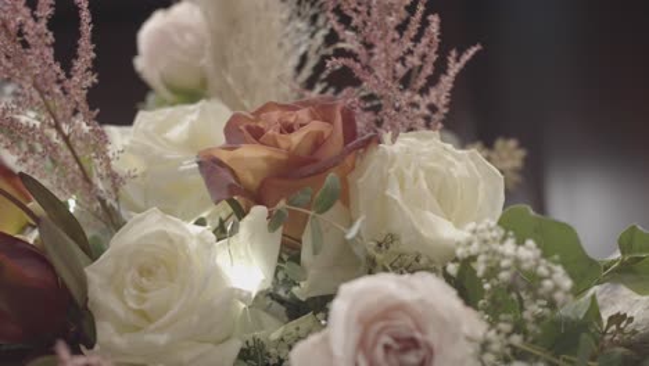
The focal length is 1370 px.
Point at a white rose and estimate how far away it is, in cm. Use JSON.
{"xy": [423, 193], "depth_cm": 55.8}
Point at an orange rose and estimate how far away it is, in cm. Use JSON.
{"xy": [283, 153], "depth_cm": 57.5}
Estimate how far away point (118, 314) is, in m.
0.55
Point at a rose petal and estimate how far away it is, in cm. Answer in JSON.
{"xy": [243, 169], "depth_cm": 58.1}
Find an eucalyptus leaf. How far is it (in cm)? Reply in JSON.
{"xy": [554, 244], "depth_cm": 56.2}
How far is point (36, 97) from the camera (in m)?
0.58
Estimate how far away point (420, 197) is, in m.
0.56
